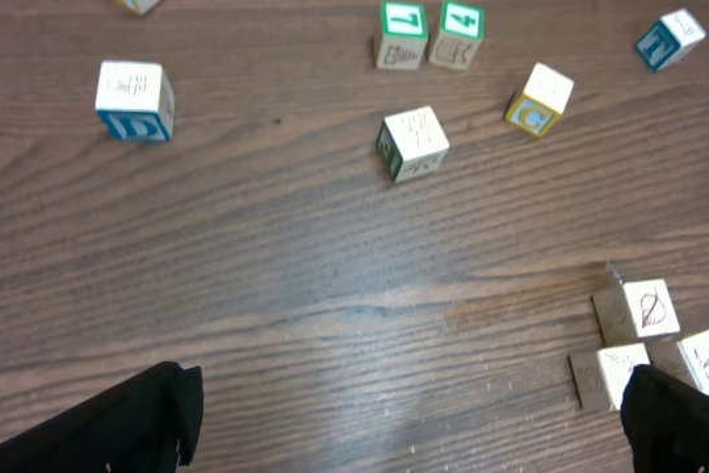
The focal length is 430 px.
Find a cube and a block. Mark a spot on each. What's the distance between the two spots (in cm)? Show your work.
Cube: at (411, 145), depth: about 24.4 cm
Block: at (134, 103), depth: about 21.9 cm
Offset in the image plane: about 14.5 cm
Depth offset = 24.4 - 21.9 = 2.5 cm
Total distance = sqrt(offset in the image plane^2 + depth offset^2) = sqrt(14.5^2 + 2.5^2) = 14.7 cm
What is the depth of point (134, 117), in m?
0.224
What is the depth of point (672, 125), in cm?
33.6
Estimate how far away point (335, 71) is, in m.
0.288
